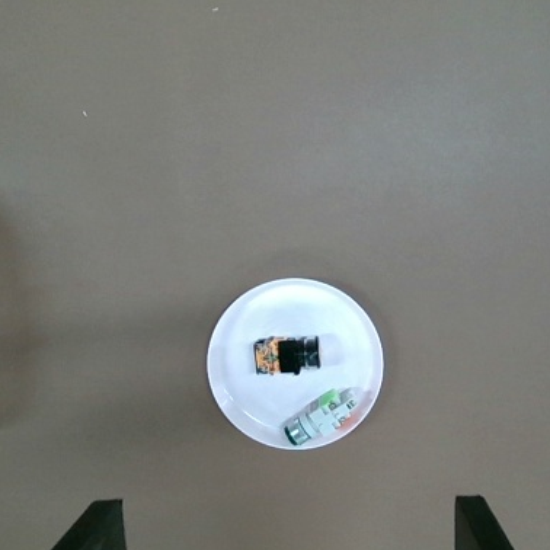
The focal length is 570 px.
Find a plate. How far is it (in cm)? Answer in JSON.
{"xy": [256, 402], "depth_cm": 61.2}
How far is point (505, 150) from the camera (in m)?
0.576
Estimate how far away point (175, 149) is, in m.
0.576
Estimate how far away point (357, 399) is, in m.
0.600
